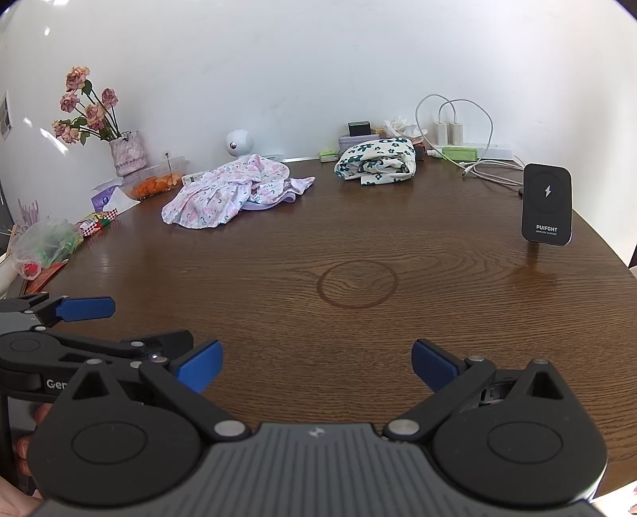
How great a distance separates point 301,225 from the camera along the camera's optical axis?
41.9cm

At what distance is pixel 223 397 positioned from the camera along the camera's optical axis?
0.630 feet

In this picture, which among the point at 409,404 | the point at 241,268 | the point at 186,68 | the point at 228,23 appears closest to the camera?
the point at 409,404

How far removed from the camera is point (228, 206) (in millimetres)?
481

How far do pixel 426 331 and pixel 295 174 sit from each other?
0.560 metres

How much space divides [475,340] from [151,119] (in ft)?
3.818

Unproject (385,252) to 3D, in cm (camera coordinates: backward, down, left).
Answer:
(-32.3, -1.9, -7.4)

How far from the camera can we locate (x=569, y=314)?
18.9cm

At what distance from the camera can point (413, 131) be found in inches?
24.99

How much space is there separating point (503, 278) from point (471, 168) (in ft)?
1.310

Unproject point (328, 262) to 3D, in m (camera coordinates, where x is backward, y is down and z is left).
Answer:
(-0.325, -0.008, -0.011)

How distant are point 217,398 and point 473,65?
847mm

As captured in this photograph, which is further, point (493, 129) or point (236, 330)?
point (493, 129)

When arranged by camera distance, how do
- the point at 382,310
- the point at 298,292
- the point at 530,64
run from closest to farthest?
the point at 382,310
the point at 298,292
the point at 530,64

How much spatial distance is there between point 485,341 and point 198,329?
248mm

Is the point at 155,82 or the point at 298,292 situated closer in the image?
the point at 298,292

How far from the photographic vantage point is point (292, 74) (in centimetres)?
69.3

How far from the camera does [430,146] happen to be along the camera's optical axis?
2.171 ft

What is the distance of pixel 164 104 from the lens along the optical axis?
0.823 metres

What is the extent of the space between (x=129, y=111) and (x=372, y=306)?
1.183 meters

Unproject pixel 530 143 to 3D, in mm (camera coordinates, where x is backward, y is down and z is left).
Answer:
(-601, -342, -578)

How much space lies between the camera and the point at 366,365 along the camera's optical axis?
7.89 inches
